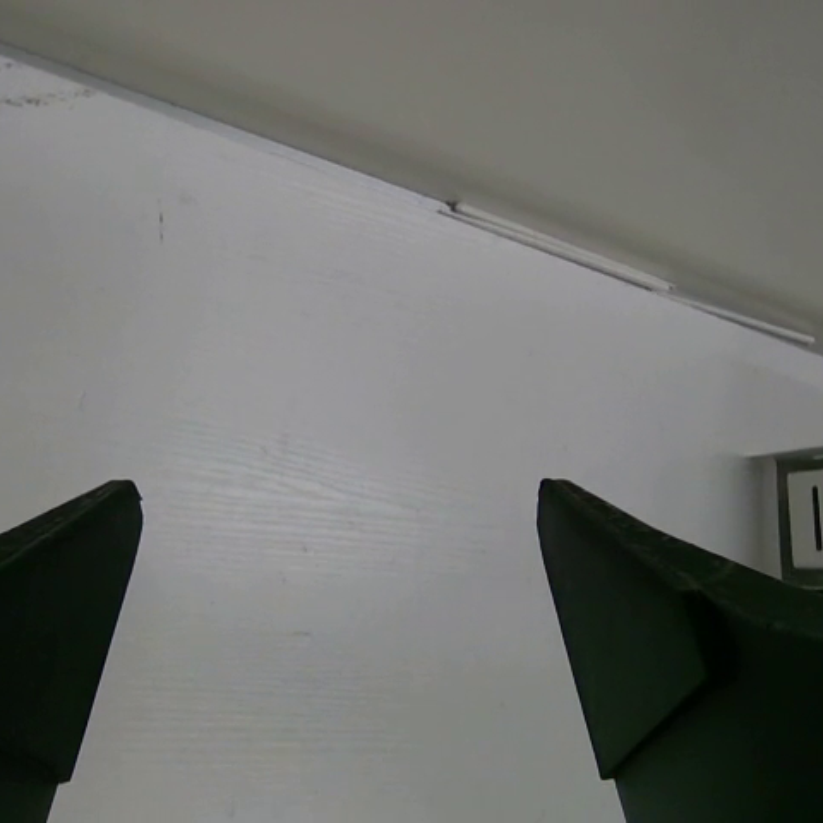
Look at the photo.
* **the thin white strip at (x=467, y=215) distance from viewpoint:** 47.0 cm
